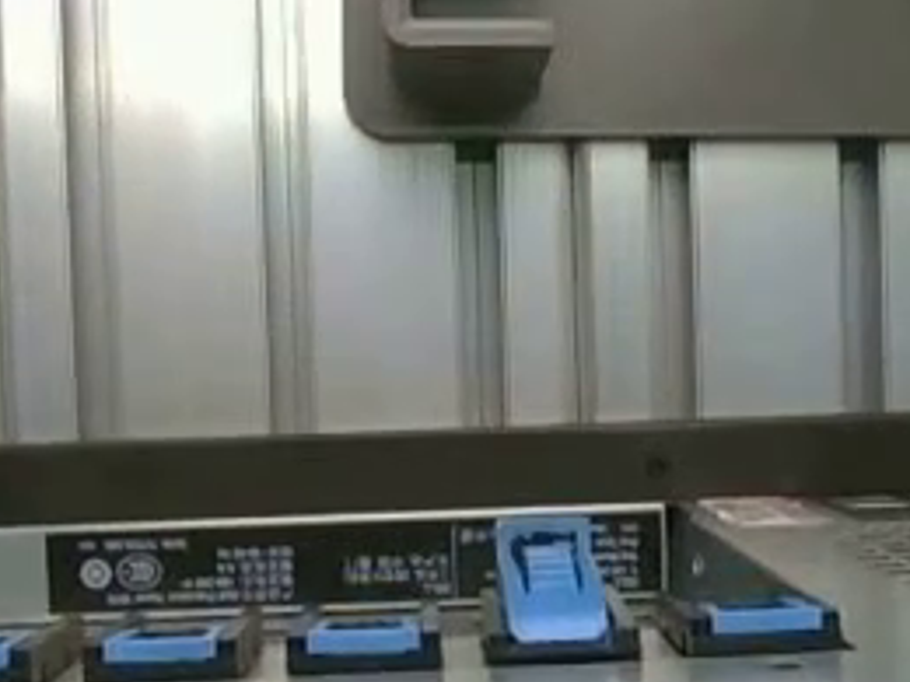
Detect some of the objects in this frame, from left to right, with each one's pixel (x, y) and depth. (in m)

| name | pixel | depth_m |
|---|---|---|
| blue plastic latch | [173, 645] | 0.138 |
| blue plastic latch | [351, 634] | 0.138 |
| blue plastic latch | [551, 585] | 0.150 |
| blue plastic latch | [785, 617] | 0.140 |

